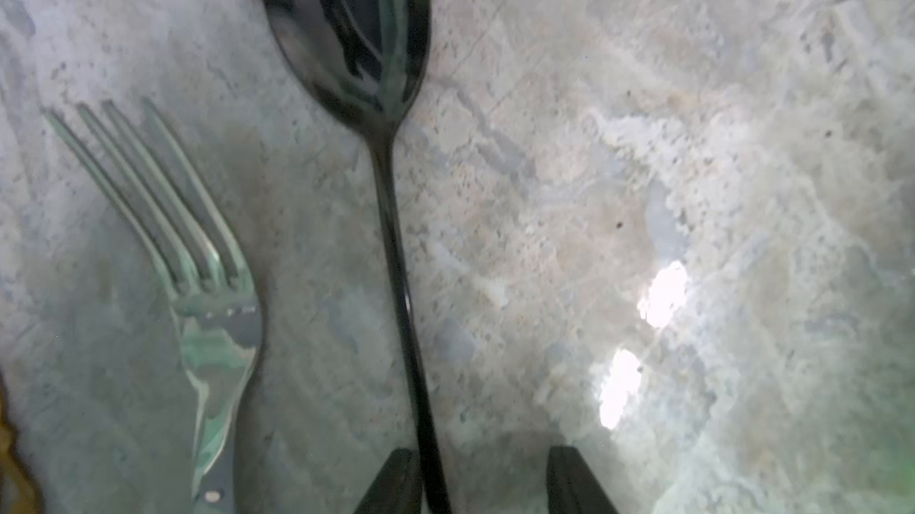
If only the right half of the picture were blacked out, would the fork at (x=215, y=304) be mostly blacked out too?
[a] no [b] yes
[a]
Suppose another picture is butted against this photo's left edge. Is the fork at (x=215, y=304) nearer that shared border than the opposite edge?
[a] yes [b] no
[a]
